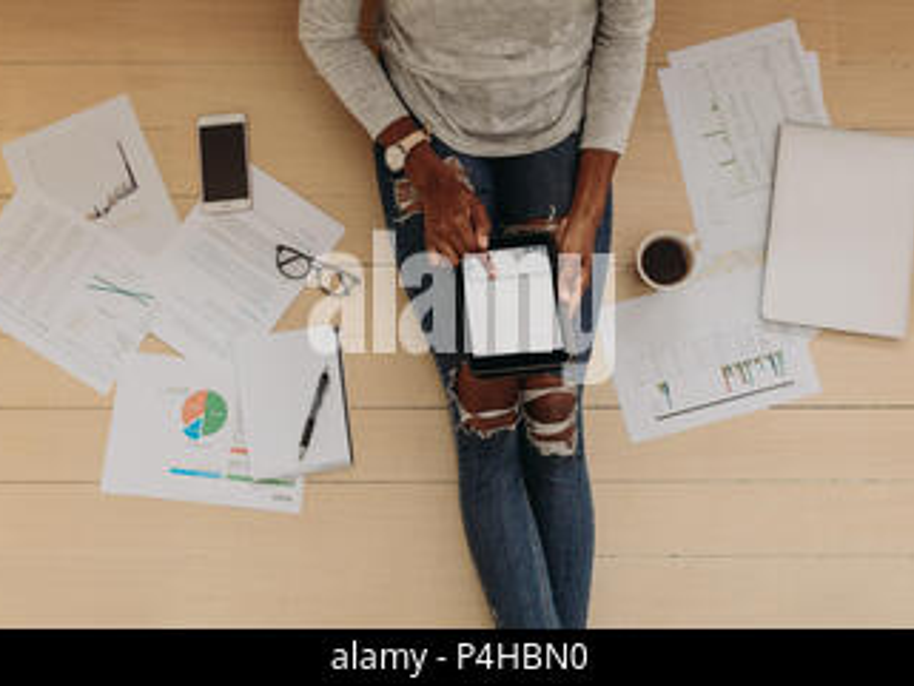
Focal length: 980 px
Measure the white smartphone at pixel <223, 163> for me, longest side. Around 0.14 metres.
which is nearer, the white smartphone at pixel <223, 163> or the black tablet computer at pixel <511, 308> The black tablet computer.
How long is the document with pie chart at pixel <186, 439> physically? Around 0.31 metres.
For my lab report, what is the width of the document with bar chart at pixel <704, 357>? Around 0.28 metres.
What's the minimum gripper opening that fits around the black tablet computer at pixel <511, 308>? Around 0.16 metres.
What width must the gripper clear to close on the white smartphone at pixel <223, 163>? Around 0.07 metres.
